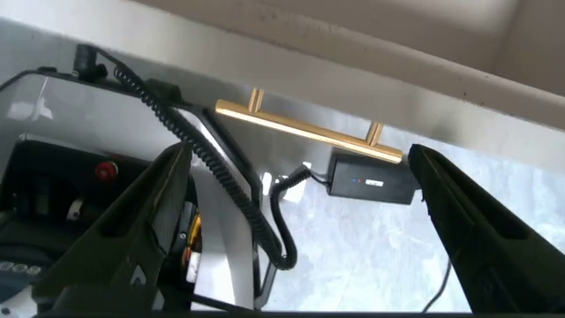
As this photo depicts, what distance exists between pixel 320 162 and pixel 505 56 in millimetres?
456

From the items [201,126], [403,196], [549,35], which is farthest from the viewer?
[403,196]

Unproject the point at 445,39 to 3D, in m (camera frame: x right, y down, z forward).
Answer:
(0.153, -0.111, 0.267)

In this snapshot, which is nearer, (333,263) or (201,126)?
(201,126)

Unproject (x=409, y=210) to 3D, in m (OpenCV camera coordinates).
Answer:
(0.322, 0.133, 0.724)

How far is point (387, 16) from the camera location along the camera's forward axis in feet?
0.867

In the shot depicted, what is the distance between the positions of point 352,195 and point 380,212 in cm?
9.8

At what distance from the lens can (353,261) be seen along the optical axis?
0.772m

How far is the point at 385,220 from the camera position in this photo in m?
0.737

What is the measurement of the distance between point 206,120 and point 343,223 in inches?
18.47

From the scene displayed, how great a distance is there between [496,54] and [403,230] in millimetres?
569

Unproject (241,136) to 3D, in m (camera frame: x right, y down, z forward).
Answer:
(-0.092, -0.049, 0.666)

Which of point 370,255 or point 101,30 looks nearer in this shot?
point 101,30

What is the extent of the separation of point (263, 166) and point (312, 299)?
1.401ft

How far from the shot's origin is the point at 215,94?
0.629 meters

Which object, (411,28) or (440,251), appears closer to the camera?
(411,28)

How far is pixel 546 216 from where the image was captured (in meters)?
0.767

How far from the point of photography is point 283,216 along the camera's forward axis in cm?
72.9

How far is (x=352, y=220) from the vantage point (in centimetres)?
73.9

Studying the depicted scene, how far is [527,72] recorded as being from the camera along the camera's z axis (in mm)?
229

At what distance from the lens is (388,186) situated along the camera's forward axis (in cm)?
69.1

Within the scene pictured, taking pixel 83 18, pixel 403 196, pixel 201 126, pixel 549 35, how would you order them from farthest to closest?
pixel 403 196, pixel 201 126, pixel 549 35, pixel 83 18

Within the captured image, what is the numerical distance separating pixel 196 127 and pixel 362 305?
0.714 meters
